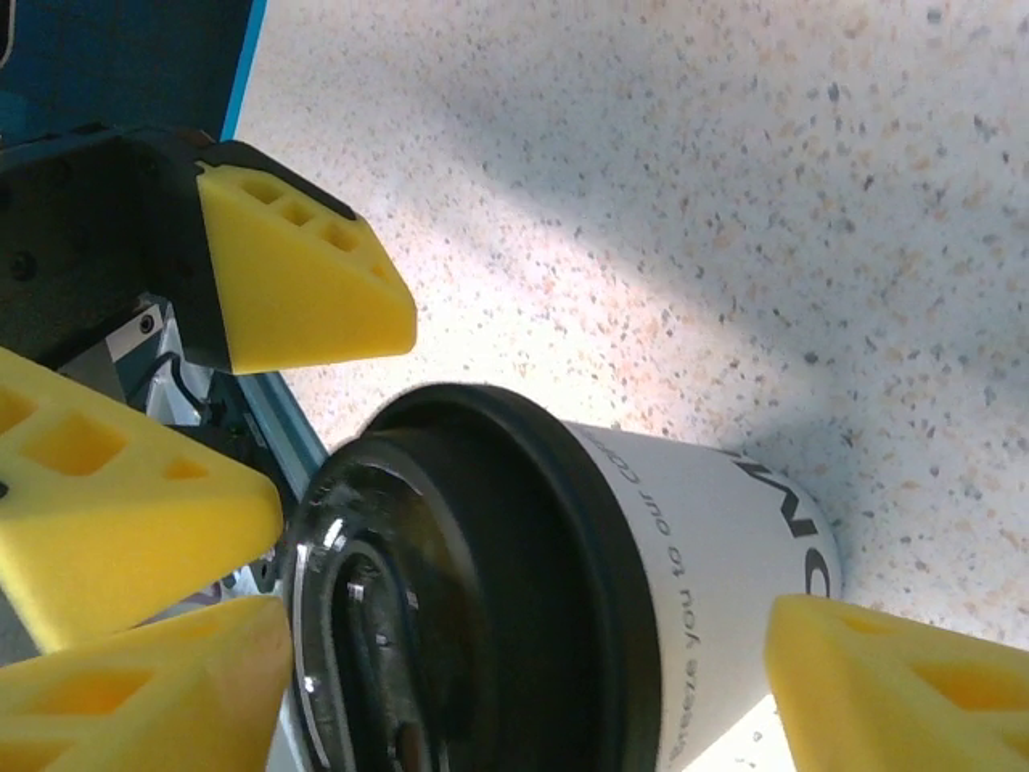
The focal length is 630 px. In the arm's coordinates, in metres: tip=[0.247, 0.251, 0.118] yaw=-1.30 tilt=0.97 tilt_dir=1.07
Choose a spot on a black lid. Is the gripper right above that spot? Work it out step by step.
Black lid: at (470, 595)
Where the gripper would land: (526, 626)
Offset right in the image ≈ 0.003 m
Offset up in the image ≈ 0.006 m
Image right, in the arm's axes = (cos(yaw), sin(yaw)) = (cos(-1.30), sin(-1.30)) = (0.267, -0.964)
Image up, in the arm's axes = (-sin(yaw), cos(yaw)) = (0.964, 0.267)
Move = offset right × image right + offset up × image up = 0.003 × (0.267, -0.964) + 0.006 × (0.964, 0.267) = (0.007, -0.001) m
Goal = tip + move = (0.247, 0.251) + (0.007, -0.001) = (0.254, 0.250) m
Length of the move = √(0.007² + (-0.001)²) = 0.007 m
Lined up (within 0.02 m)? 0.007 < 0.02, so yes
